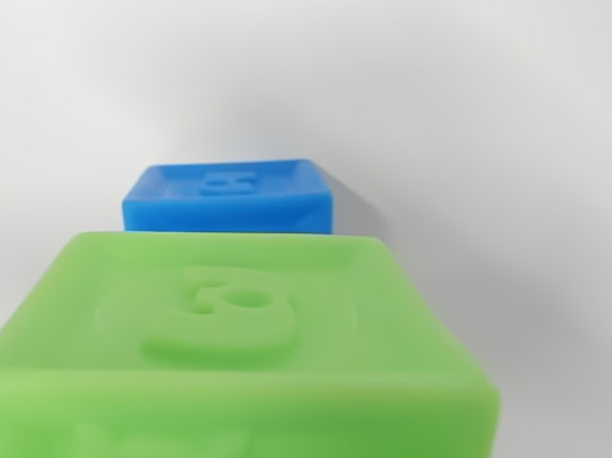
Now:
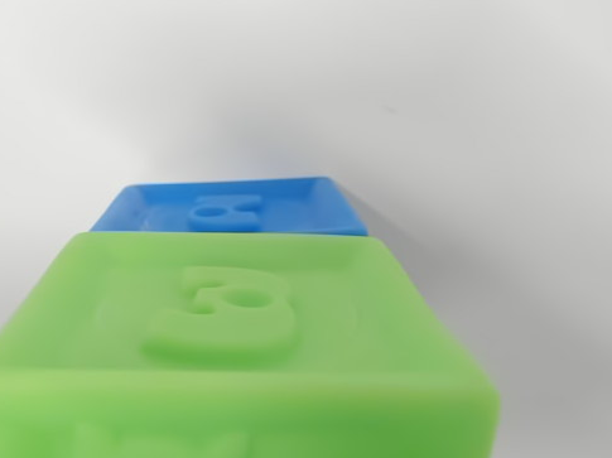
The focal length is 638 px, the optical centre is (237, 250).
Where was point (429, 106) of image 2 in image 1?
[388, 104]
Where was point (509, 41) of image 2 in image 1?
[449, 53]
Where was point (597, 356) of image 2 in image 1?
[526, 306]
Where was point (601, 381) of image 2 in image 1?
[530, 327]
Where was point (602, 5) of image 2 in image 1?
[522, 25]
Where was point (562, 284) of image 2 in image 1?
[496, 247]
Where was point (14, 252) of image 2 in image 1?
[59, 220]
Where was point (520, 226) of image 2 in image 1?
[461, 200]
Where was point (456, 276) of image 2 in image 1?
[411, 240]
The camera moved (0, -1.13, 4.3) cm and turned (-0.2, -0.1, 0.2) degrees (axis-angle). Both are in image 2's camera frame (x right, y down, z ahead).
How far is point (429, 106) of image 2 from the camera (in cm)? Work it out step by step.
Same point in image 1: (388, 104)
Lens distortion: small
With the camera's turn undone = (388, 104) rotated by (0.2, 0.1, -0.2) degrees = (389, 101)
Parallax in x = 389 - 429 = -40 px
Pixels from centre = 389 - 237 = 152 px
Depth = (focal length × move right - pixels from centre × move ahead) / parallax = (638 × 0 - 152 × 4.3) / (-40) = (0 - 653.6) / (-40) = -653.6 / (-40) = 16.3 cm
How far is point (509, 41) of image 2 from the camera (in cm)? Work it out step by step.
Same point in image 1: (449, 53)
Lens distortion: small
With the camera's turn undone = (449, 53) rotated by (0.2, 0.1, -0.2) degrees = (450, 50)
Parallax in x = 450 - 509 = -59 px
Pixels from centre = 450 - 237 = 213 px
Depth = (focal length × move right - pixels from centre × move ahead) / parallax = (638 × 0 - 213 × 4.3) / (-59) = (0 - 915.9) / (-59) = -915.9 / (-59) = 15.5 cm
